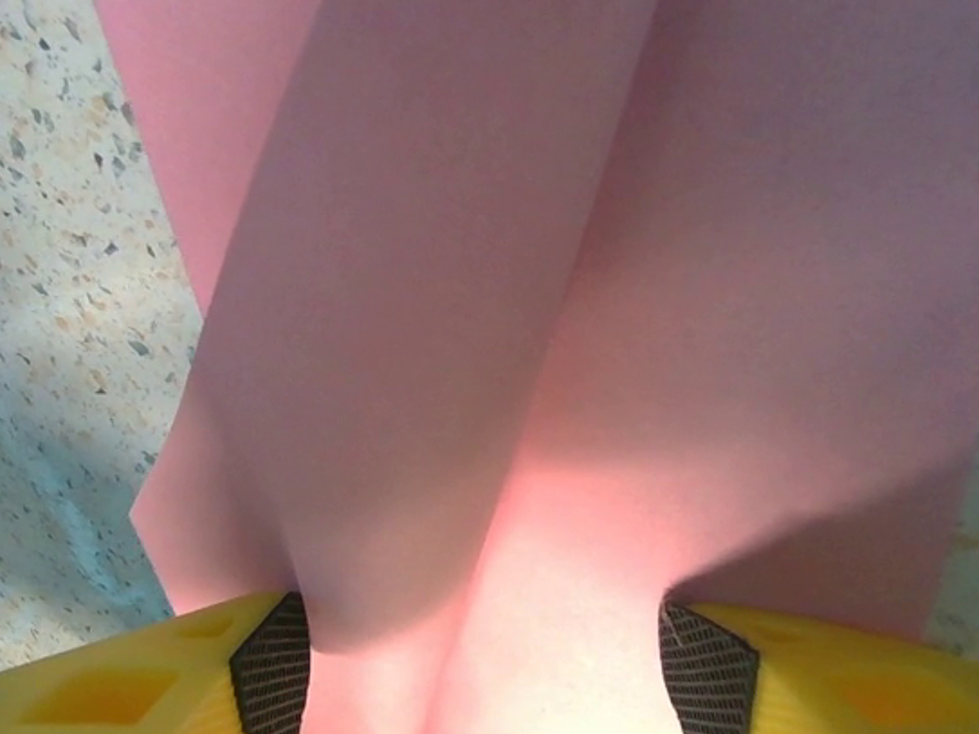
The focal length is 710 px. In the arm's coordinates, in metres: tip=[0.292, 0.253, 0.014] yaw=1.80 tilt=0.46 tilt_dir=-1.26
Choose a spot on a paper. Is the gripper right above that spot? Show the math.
Paper: at (777, 330)
Where the gripper would land: (523, 582)
Offset right in the image ~ 0.026 m
Offset up in the image ~ 0.045 m
Image right, in the arm's axes = (cos(yaw), sin(yaw)) = (cos(1.80), sin(1.80)) = (-0.227, 0.974)
Image up, in the arm's axes = (-sin(yaw), cos(yaw)) = (-0.974, -0.227)
Move = offset right * image right + offset up * image up = 0.026 * (-0.227, 0.974) + 0.045 * (-0.974, -0.227) = (-0.050, 0.015) m
Goal = tip + move = (0.292, 0.253) + (-0.050, 0.015) = (0.242, 0.268) m
Length of the move = sqrt((-0.050)**2 + 0.015**2) = 0.052 m
Lined up (within 0.02 m)? 0.052 >= 0.02, so no
